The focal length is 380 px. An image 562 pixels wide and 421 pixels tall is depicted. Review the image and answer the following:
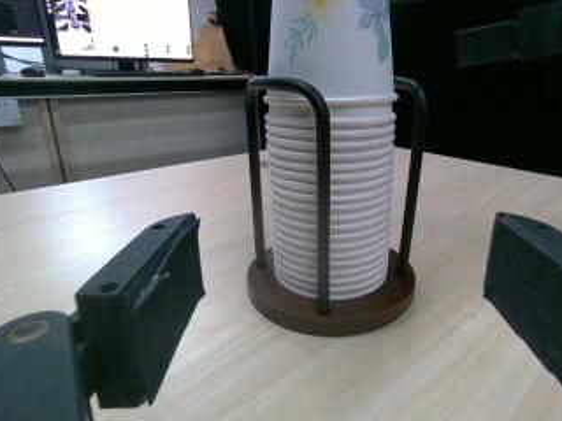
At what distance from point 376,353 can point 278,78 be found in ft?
0.47

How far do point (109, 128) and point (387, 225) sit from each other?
1482 mm

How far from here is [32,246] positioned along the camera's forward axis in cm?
31.1

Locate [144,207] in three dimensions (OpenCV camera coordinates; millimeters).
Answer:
(-136, -3, 392)

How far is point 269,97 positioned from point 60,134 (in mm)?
1427

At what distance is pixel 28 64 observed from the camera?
5.117 feet

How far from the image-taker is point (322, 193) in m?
0.18

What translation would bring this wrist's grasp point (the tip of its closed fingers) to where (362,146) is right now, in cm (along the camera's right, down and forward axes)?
(2.3, -3.9, 7.3)

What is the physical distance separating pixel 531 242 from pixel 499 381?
13.6 cm

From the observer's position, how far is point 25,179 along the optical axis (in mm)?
1350

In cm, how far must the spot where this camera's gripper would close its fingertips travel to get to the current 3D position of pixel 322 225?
7.2

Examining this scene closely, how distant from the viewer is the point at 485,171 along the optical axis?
1.684ft

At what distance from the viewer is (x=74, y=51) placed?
1590 millimetres

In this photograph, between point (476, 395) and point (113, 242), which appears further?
point (113, 242)

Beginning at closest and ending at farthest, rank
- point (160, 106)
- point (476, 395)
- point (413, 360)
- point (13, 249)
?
point (476, 395) → point (413, 360) → point (13, 249) → point (160, 106)

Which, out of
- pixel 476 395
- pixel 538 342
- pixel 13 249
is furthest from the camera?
pixel 13 249

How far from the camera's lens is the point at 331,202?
19.3 centimetres

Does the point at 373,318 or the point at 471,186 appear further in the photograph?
the point at 471,186

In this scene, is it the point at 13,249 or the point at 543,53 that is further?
the point at 13,249

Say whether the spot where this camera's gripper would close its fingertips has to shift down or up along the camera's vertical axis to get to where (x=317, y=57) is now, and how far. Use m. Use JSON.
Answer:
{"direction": "up", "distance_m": 0.079}

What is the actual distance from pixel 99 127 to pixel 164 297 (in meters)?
1.56

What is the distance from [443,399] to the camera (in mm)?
162

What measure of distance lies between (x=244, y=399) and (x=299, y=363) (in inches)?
1.23

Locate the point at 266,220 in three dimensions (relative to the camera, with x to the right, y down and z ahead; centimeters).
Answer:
(-1.3, 0.9, 36.0)

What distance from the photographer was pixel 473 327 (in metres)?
0.21

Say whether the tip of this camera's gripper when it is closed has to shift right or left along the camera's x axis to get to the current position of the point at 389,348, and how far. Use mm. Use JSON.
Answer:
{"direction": "right", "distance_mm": 39}

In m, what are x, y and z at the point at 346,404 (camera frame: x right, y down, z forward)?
(0.029, 0.084, 0.162)
